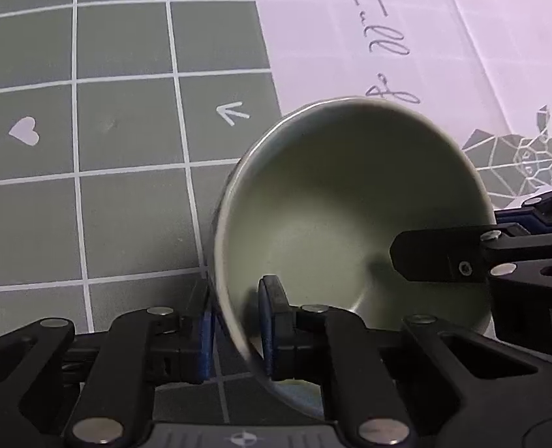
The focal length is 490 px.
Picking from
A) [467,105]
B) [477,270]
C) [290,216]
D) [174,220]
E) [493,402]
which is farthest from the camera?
[467,105]

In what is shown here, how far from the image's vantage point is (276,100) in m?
0.24

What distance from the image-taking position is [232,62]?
23.6 centimetres

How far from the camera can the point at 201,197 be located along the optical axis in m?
0.22

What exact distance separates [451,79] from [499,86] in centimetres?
4.0

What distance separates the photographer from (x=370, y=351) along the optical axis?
0.289 ft

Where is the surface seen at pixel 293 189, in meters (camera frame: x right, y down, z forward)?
(0.006, -0.012, 0.174)

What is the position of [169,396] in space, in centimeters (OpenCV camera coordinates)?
(-4.3, 7.3, 19.2)

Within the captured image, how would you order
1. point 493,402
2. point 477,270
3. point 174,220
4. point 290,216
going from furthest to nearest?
1. point 174,220
2. point 290,216
3. point 477,270
4. point 493,402

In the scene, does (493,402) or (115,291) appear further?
(115,291)

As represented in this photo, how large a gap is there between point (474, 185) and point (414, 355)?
89 millimetres

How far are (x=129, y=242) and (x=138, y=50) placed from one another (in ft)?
0.32

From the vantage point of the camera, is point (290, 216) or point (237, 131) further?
point (237, 131)

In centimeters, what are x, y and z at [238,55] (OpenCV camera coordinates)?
(-1.9, -8.6, 23.8)

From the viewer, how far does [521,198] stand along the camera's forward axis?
26.2 centimetres

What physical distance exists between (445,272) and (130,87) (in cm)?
16.3

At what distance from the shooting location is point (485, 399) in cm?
6.7

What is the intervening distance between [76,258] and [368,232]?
121 mm

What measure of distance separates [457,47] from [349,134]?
0.17 m

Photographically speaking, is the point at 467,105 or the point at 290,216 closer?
the point at 290,216

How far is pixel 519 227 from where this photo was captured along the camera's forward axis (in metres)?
0.15

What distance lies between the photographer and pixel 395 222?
0.599 feet

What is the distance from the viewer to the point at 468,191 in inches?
6.37
